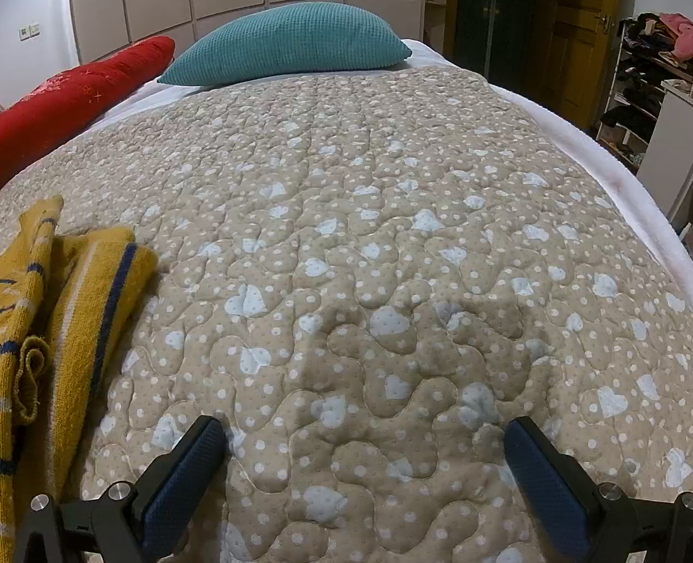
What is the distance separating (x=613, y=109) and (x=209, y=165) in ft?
7.131

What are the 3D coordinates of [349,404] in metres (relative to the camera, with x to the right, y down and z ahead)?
(0.001, 0.039, 0.102)

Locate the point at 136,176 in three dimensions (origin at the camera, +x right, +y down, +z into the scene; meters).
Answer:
(-0.191, -0.101, 0.254)

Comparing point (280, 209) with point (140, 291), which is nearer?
point (140, 291)

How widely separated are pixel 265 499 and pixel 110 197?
27.4 cm

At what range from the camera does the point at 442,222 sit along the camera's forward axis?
0.163m

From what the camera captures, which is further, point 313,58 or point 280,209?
point 313,58

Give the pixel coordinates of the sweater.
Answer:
(0, 337)

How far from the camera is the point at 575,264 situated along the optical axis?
0.456 ft

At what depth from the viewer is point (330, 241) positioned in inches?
6.23

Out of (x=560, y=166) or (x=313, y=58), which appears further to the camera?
(x=313, y=58)

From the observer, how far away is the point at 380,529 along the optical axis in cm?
7.4

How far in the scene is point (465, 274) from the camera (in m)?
0.138

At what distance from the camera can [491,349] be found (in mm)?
112

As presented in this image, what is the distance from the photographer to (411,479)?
0.084m

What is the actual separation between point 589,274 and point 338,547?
6.25 inches

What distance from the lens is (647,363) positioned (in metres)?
0.098

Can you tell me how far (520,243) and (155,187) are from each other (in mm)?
254
